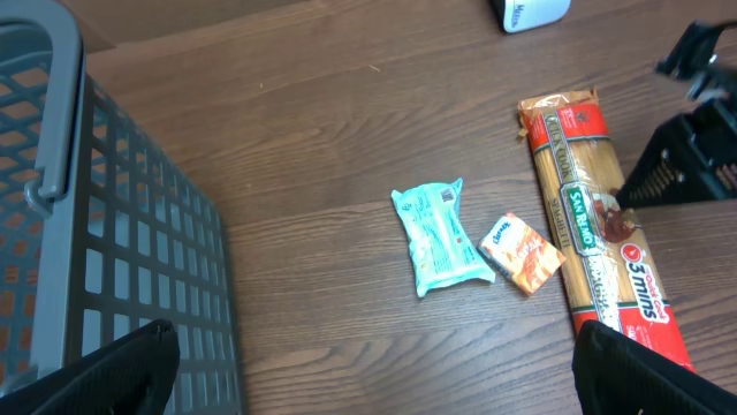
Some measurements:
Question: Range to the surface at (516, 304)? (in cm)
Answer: The camera sees the surface at (516, 304) at a depth of 39.3 cm.

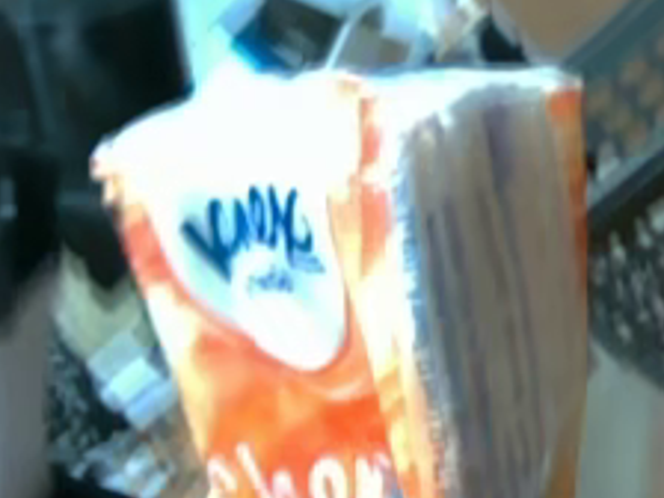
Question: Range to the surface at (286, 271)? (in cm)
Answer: The camera sees the surface at (286, 271) at a depth of 9.3 cm.

